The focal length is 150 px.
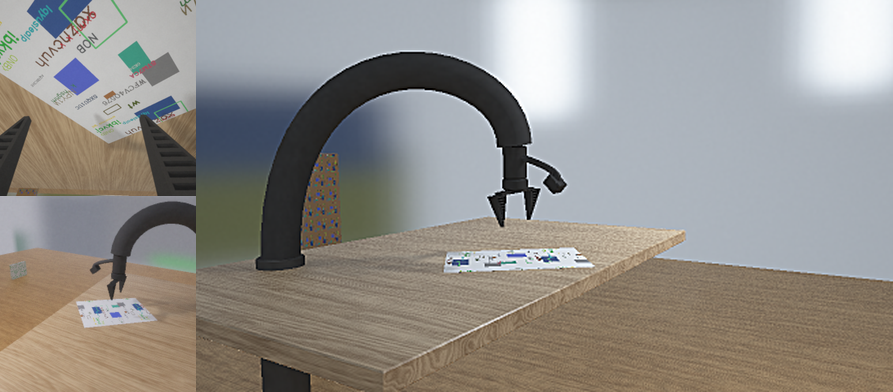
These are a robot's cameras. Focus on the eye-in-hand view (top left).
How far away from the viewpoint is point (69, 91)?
203mm

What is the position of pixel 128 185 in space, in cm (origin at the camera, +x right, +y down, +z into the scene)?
(9.9, 28.3, 47.3)

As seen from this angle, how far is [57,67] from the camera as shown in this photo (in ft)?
0.58

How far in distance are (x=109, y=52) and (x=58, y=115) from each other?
5.40 inches

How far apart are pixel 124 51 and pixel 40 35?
0.301 ft

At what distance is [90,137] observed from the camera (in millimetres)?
282

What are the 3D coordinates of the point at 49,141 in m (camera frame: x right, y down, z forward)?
(-0.101, 0.091, 0.299)

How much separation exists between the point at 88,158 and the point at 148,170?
16.8cm

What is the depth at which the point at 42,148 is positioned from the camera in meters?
0.32

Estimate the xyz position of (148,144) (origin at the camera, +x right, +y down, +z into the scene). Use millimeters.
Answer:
(36, 33, 105)

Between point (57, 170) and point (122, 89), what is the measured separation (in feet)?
1.10

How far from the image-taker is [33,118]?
24.8cm

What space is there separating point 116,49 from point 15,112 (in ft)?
0.62

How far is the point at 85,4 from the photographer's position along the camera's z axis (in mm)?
131

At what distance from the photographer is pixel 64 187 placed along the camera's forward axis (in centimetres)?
50.8

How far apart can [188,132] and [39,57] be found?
10.81 inches

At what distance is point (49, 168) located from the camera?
0.39 m

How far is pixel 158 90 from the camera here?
198mm
